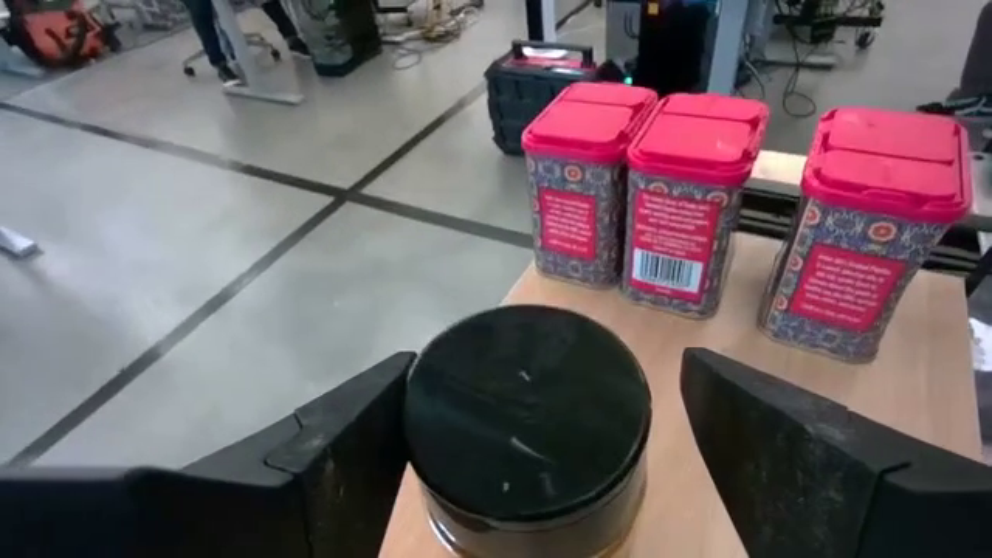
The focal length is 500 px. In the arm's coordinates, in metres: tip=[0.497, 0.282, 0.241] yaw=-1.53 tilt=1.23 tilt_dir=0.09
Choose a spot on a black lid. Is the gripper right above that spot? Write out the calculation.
Black lid: at (527, 413)
Spot straight below the gripper: (545, 370)
Gap right in the image: about -0.004 m
Gap up in the image: about -0.021 m
Image right, in the arm's axes = (cos(yaw), sin(yaw)) = (cos(-1.53), sin(-1.53)) = (0.041, -0.999)
Image up, in the arm's axes = (-sin(yaw), cos(yaw)) = (0.999, 0.041)
Move = gap right * image right + gap up * image up = -0.004 * (0.041, -0.999) + (-0.021) * (0.999, 0.041) = (-0.021, 0.003) m
Goal = tip + move = (0.497, 0.282) + (-0.021, 0.003) = (0.476, 0.285) m
Length of the move = sqrt((-0.021)^2 + 0.003^2) = 0.021 m
Lined up (within 0.02 m)? 0.021 >= 0.02, so no
